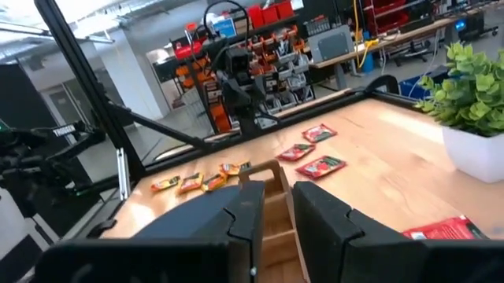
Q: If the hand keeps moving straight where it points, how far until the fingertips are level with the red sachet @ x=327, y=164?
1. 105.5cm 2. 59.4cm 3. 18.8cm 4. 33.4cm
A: 4.
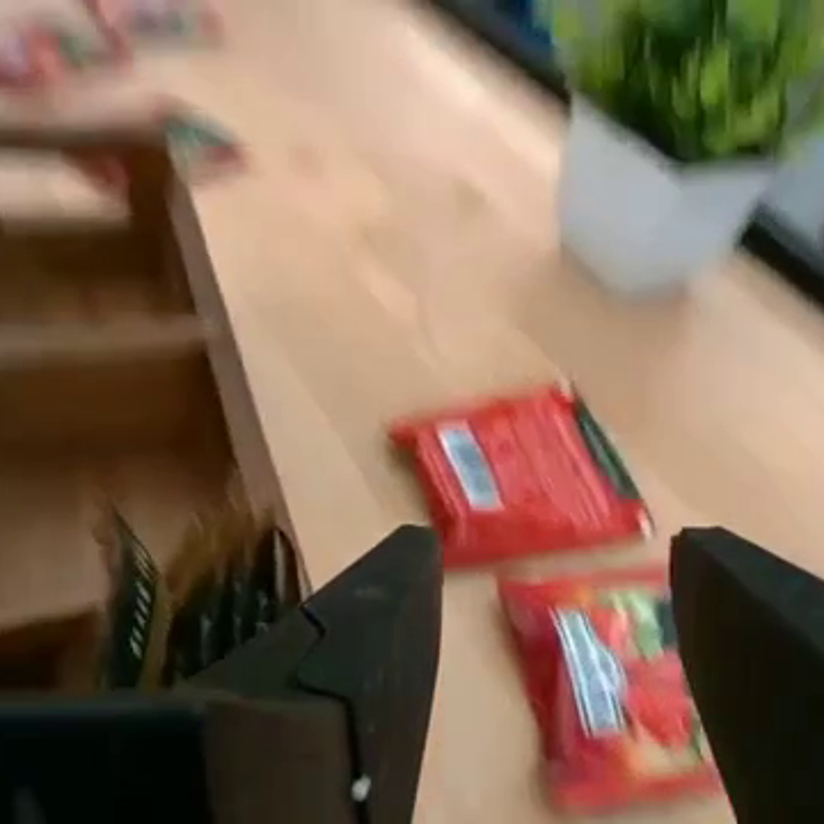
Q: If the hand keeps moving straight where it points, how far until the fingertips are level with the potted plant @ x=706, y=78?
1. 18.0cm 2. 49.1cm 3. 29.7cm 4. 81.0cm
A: 1.
